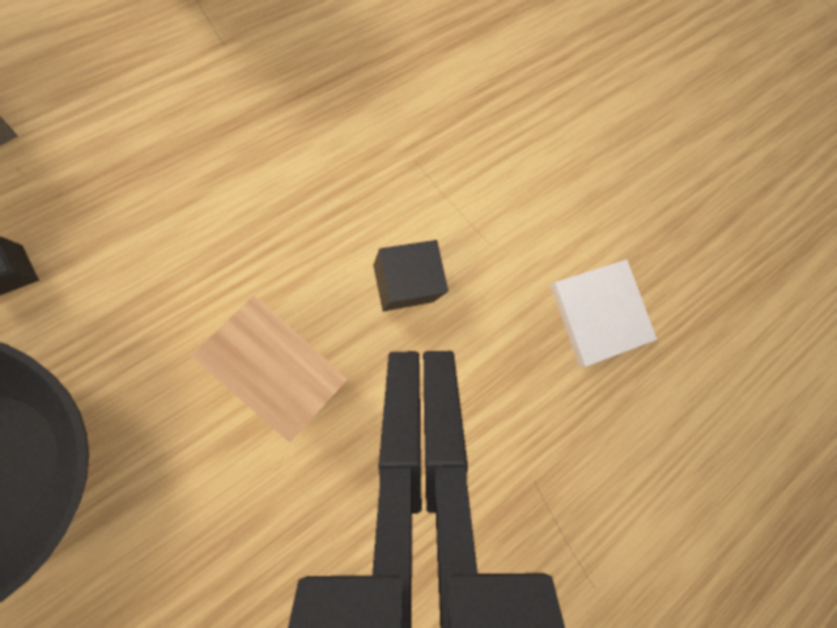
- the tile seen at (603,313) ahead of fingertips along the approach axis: 10.1 centimeters
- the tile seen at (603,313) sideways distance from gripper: Right 10.3 centimeters
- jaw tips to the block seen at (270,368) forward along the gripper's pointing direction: 2.9 centimeters
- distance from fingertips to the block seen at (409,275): 7.3 centimeters
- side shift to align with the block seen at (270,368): Left 5.8 centimeters
